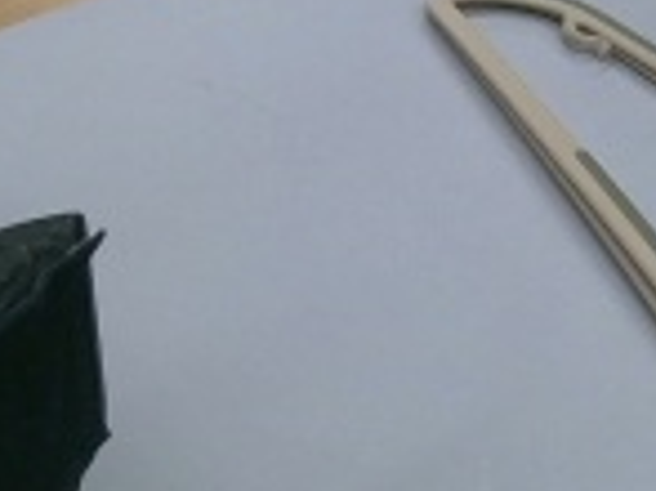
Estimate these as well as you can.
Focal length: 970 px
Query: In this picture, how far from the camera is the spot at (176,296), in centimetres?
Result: Roughly 32.3 centimetres.
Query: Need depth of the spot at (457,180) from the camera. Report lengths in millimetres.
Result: Roughly 359 millimetres.
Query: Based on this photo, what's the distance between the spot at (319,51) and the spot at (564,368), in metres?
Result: Roughly 0.195 metres.
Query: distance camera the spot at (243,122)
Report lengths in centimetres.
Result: Roughly 39.0 centimetres.
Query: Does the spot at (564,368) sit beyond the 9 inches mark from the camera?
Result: Yes.
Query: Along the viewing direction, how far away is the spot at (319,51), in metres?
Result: Roughly 0.425 metres.
